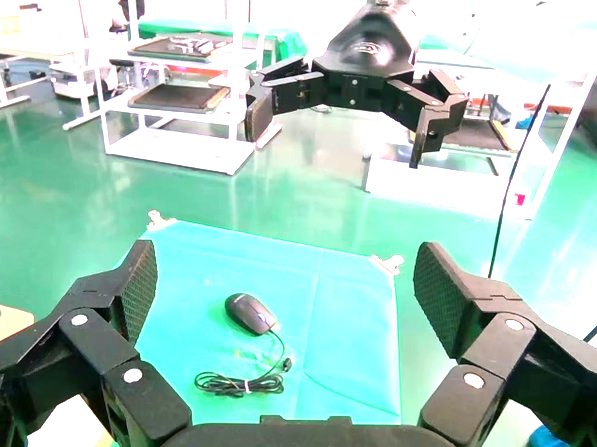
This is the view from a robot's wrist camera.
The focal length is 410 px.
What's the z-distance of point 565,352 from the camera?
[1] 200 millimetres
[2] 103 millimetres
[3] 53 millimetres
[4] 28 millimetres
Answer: [2] 103 millimetres
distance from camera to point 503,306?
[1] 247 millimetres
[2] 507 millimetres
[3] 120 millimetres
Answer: [3] 120 millimetres
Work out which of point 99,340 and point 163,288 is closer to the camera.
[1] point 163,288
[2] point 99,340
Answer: [2] point 99,340
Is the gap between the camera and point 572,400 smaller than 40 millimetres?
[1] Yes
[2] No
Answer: [2] No
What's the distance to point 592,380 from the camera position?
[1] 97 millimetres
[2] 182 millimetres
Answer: [1] 97 millimetres
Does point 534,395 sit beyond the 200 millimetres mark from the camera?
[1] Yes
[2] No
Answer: [2] No
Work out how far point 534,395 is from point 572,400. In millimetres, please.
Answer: 8 millimetres
